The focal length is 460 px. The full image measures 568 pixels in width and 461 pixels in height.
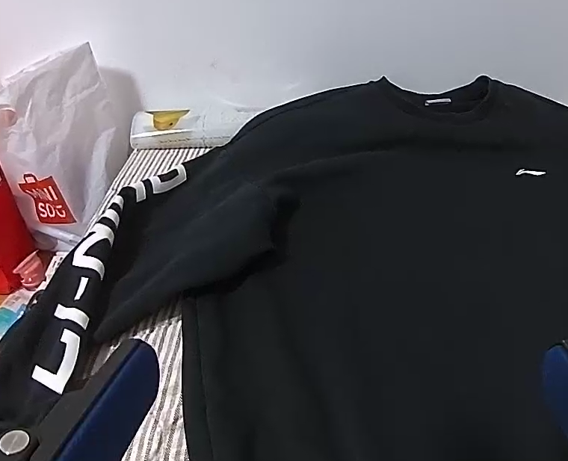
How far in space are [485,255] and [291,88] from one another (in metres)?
0.393

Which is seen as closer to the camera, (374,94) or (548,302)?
(548,302)

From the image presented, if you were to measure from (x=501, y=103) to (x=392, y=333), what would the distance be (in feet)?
1.374

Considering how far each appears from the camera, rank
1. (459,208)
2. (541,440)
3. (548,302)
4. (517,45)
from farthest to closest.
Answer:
(517,45) > (459,208) > (548,302) > (541,440)

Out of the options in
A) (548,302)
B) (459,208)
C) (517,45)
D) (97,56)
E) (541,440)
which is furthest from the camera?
(97,56)

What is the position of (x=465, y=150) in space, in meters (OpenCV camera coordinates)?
(0.241, -0.107, 0.575)

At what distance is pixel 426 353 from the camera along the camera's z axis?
34.8 cm

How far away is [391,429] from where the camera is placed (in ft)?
0.984

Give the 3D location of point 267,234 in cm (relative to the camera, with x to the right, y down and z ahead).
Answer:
(-1.6, 0.4, 45.0)

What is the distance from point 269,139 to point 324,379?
0.338m

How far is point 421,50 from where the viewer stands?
0.612 metres

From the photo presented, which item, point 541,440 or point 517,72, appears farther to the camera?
point 517,72

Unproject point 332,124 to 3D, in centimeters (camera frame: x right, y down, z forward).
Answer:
(6.4, -14.1, 60.1)

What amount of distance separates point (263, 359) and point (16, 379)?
0.218 meters

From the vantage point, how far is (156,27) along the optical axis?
2.072 ft

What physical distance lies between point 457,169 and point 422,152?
5.6cm

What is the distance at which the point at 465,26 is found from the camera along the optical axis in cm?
58.1

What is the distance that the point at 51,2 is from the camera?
61.4 cm

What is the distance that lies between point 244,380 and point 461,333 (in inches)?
7.15

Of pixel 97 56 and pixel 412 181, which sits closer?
pixel 412 181

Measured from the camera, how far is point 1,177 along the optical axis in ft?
2.130

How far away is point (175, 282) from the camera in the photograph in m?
0.403

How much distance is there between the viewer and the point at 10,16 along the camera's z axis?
63.0 centimetres
